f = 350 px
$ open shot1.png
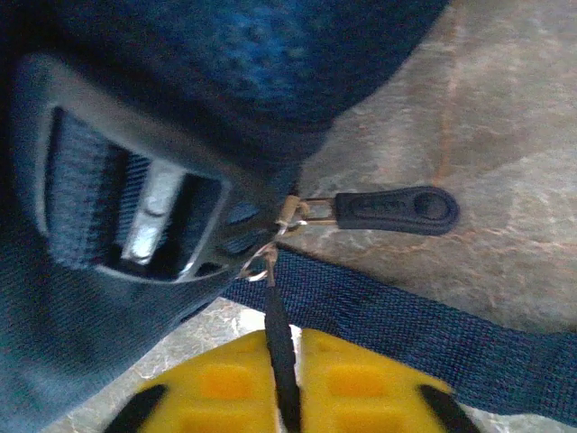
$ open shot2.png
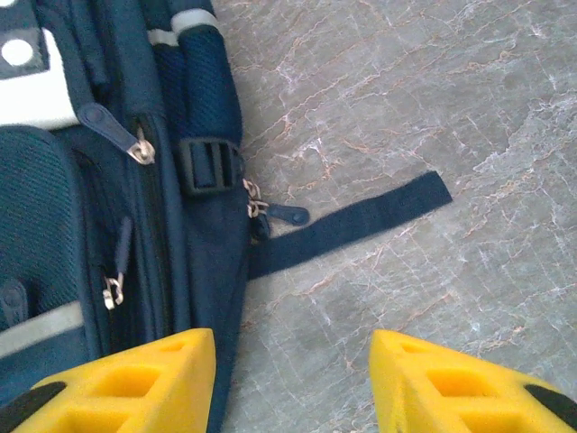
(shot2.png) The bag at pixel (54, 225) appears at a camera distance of 15.3 centimeters.
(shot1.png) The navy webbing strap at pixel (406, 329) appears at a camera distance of 10.1 centimeters.
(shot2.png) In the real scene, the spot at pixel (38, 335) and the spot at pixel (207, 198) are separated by 9.9 centimeters, point to point.
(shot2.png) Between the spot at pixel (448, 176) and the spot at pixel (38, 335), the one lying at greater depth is the spot at pixel (448, 176).
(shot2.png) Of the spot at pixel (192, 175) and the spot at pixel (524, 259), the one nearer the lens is the spot at pixel (192, 175).
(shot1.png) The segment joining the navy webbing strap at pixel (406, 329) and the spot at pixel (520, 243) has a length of 3.8 centimeters.
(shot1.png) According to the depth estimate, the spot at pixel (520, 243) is 8.6 centimeters from the camera.
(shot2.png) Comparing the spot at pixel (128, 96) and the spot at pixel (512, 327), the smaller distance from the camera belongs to the spot at pixel (128, 96).
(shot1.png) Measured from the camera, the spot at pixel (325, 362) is 7.2 centimeters away.
